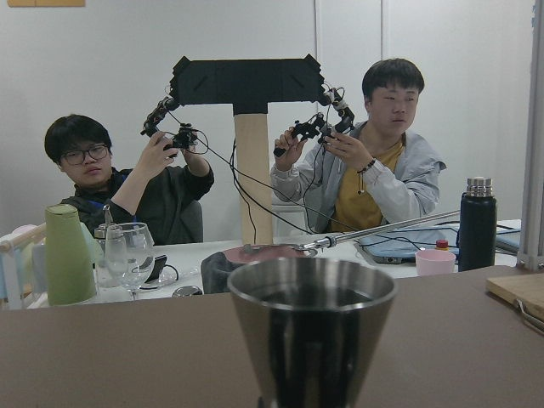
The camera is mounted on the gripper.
The offset in depth of the spot at pixel (375, 216) relative to the spot at pixel (280, 394) is 1.2 m.
